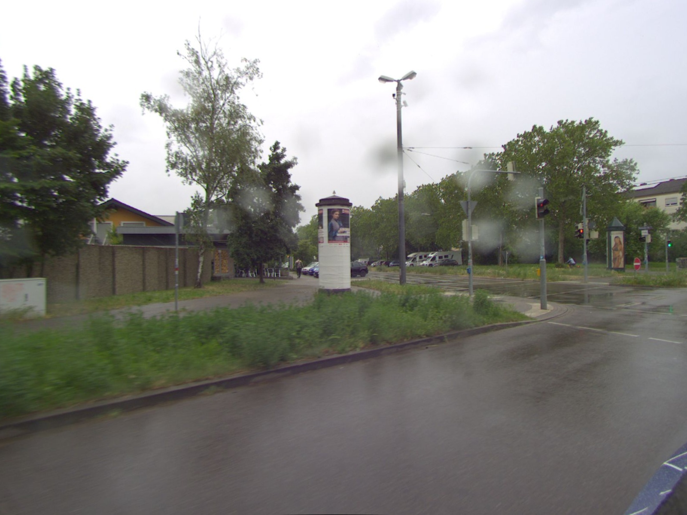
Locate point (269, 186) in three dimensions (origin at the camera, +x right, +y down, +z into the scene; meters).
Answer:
(-4.56, -4.21, 26.01)

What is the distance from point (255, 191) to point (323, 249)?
931 cm

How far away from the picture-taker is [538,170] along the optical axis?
154ft

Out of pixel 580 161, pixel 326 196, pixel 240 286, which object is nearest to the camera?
pixel 326 196

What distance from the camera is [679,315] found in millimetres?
10381

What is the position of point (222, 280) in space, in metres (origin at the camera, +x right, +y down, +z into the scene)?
(-8.69, 1.56, 30.46)

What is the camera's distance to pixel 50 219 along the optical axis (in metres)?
13.3

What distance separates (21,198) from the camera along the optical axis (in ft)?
40.9

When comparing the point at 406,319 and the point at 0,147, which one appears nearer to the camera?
the point at 406,319

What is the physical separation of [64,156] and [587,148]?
48138 mm

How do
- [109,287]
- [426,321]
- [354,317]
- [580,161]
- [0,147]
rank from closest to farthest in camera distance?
[354,317] → [426,321] → [0,147] → [109,287] → [580,161]

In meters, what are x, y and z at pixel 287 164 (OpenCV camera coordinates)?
(-3.40, -5.49, 25.93)

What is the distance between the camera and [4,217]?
1218 centimetres

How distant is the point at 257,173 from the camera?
924 inches

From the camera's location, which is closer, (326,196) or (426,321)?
(426,321)

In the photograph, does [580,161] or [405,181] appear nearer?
[405,181]

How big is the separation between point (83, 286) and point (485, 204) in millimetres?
48707

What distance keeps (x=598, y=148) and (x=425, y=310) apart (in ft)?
147

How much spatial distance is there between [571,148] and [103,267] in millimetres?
42172

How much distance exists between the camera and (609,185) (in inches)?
1728

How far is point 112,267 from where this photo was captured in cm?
2001

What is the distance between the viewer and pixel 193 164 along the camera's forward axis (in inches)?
852

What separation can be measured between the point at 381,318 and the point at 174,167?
57.5 ft
